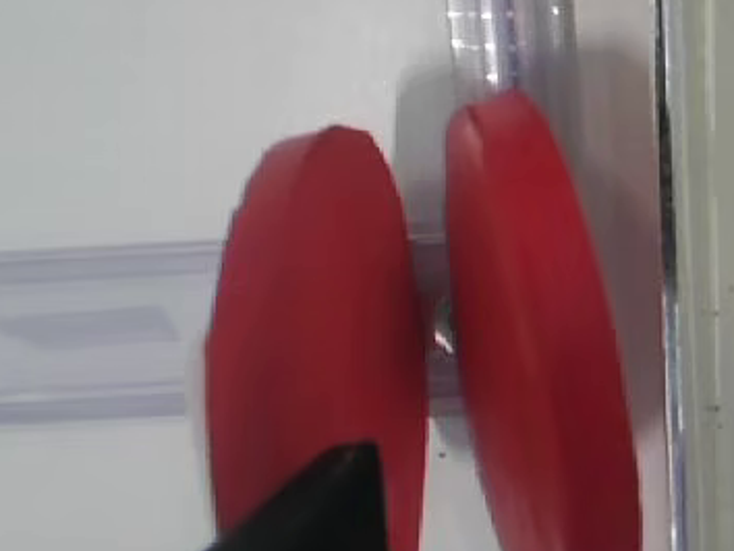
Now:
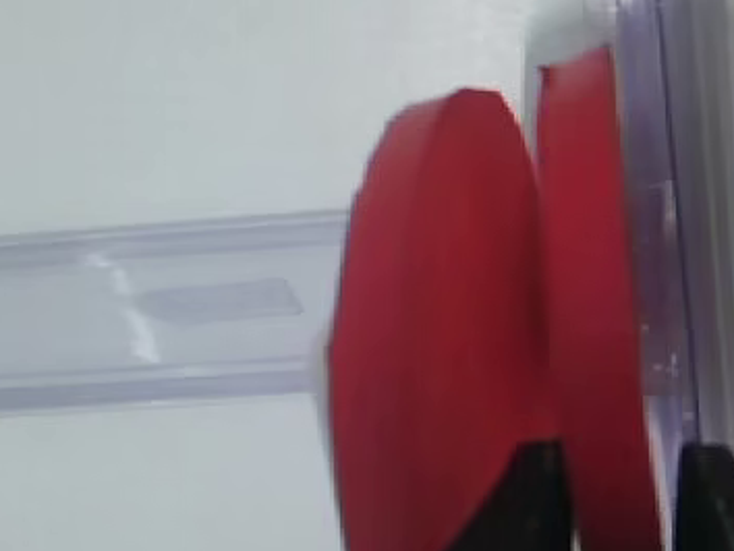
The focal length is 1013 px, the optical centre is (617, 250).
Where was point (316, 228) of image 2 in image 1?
[192, 257]
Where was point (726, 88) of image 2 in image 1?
[578, 139]
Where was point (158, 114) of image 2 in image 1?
[43, 149]
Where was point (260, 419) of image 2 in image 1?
[130, 444]
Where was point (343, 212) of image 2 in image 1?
[217, 241]
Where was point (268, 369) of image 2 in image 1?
[140, 395]
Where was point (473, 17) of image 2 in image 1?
[350, 69]
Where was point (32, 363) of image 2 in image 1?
out of view
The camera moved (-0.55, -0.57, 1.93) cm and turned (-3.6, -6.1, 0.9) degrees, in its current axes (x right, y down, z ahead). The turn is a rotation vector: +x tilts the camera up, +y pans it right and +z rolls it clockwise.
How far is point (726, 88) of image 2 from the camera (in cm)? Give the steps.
Match in image 1: (578, 139)
Lens distortion: small
Corrected for the turn = (578, 139) rotated by (3.6, 6.1, -0.9) degrees = (684, 74)
Disparity in x = 684 - 726 = -42 px
Pixels from centre = 684 - 617 = 67 px
Depth = (focal length * move right - pixels from centre * move ahead) / disparity = (1013 * (-0.55) - 67 * 1.93) / (-42) = (-557.15 - 129.31) / (-42) = -686.46 / (-42) = 16.3 cm
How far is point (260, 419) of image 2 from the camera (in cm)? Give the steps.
Match in image 1: (130, 444)
Lens distortion: small
Corrected for the turn = (130, 444) rotated by (3.6, 6.1, -0.9) degrees = (263, 378)
Disparity in y = 378 - 419 = -41 px
Pixels from centre = 378 - 250 = 128 px
Depth = (focal length * move down - pixels from centre * move ahead) / disparity = (1013 * (-0.57) - 128 * 1.93) / (-41) = (-577.41 - 247.04) / (-41) = -824.45 / (-41) = 20.1 cm
